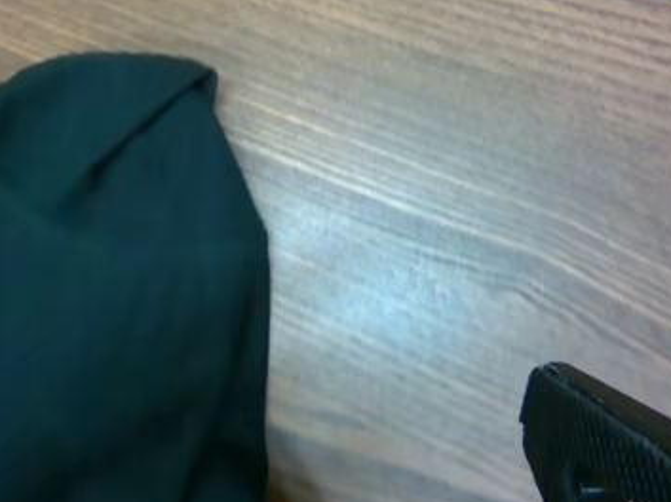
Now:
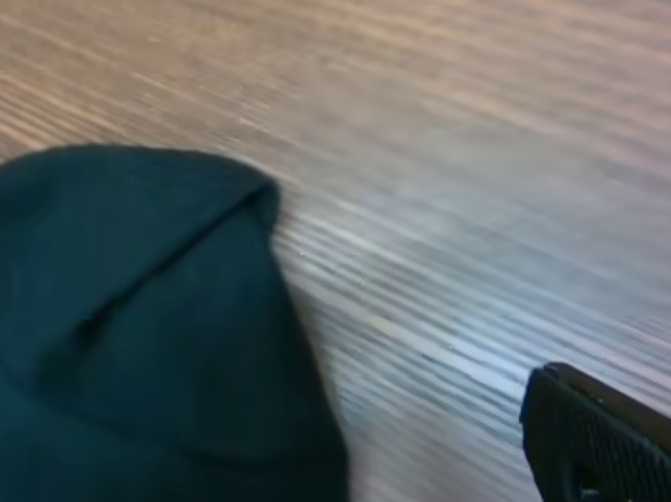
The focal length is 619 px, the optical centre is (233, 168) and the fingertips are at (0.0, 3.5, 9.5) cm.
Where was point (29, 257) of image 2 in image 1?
[51, 129]
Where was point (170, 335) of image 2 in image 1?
[151, 173]
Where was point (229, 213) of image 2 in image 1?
[184, 92]
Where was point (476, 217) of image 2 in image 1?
[345, 92]
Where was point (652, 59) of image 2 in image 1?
out of view
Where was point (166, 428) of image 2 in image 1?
[151, 234]
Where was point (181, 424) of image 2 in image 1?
[160, 233]
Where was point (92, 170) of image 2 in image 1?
[89, 68]
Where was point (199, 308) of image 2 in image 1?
[169, 154]
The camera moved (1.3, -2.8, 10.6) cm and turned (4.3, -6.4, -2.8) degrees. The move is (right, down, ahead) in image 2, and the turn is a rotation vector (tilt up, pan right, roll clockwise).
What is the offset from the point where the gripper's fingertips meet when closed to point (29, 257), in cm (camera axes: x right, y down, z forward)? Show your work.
Same point in image 1: (51, 129)
Lens distortion: small
Corrected for the turn = (51, 129) rotated by (-4.3, 6.4, 2.8) degrees = (125, 169)
Disparity in x = 125 - 29 = 96 px
Pixels from centre = 125 - 233 = -108 px
Depth = (focal length × move right - pixels from centre × move ahead) / disparity = (619 × 1.3 - (-108) × 10.6) / 96 = (804.7 - (-1144.8)) / 96 = 1949.5 / 96 = 20.3 cm
Right of the camera = (x - centre x) × depth / focal length = (29 - 233) × 20.3 / 619 = -6.7 cm
Down from the camera = (y - centre y) × depth / focal length = (257 - 168) × 20.3 / 619 = 2.9 cm
Offset = (right, down, depth) - fingertips = (-6.7, 2.9, 20.3) - (0.0, 3.5, 9.5) = (-6.7, -0.6, 10.8) cm
If I closed now, would that point be between the fingertips? no
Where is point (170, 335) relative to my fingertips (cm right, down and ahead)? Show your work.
Same point in image 1: (151, 173)
Lens distortion: small
Corrected for the turn = (151, 173) rotated by (-4.3, 6.4, 2.8) degrees = (219, 217)
Disparity in y = 217 - 335 = -118 px
Pixels from centre = 217 - 168 = 49 px
Depth = (focal length × move down - pixels from centre × move ahead) / disparity = (619 × (-2.8) - 49 × 10.6) / (-118) = (-1733.2 - 519.4) / (-118) = -2252.6 / (-118) = 19.1 cm
Right of the camera = (x - centre x) × depth / focal length = (170 - 233) × 19.1 / 619 = -1.9 cm
Down from the camera = (y - centre y) × depth / focal length = (335 - 168) × 19.1 / 619 = 5.2 cm
Offset = (right, down, depth) - fingertips = (-1.9, 5.2, 19.1) - (0.0, 3.5, 9.5) = (-1.9, 1.7, 9.6) cm
If I closed now, would that point be between the fingertips? no
